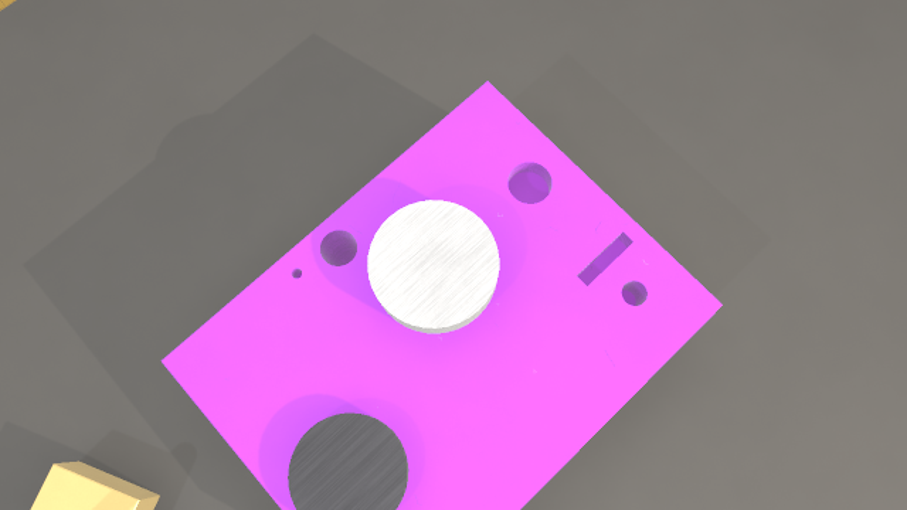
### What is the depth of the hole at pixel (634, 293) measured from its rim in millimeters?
~19 mm

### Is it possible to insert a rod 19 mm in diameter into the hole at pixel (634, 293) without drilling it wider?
No

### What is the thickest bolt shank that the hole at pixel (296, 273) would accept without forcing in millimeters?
~5 mm

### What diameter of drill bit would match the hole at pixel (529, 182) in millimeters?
~19 mm

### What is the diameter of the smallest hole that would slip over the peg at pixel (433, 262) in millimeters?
~53 mm

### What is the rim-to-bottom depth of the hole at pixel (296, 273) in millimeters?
~9 mm

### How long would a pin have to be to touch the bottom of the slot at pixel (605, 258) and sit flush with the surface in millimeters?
~11 mm

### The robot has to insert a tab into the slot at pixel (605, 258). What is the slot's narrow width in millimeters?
~6 mm

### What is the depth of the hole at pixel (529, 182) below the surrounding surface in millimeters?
~12 mm

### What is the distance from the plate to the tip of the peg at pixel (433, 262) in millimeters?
~15 mm

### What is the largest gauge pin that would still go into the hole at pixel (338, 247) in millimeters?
~16 mm

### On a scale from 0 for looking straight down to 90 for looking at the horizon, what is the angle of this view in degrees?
~14 degrees

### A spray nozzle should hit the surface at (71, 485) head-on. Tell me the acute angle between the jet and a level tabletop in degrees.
~90 degrees

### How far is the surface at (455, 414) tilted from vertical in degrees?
~90 degrees

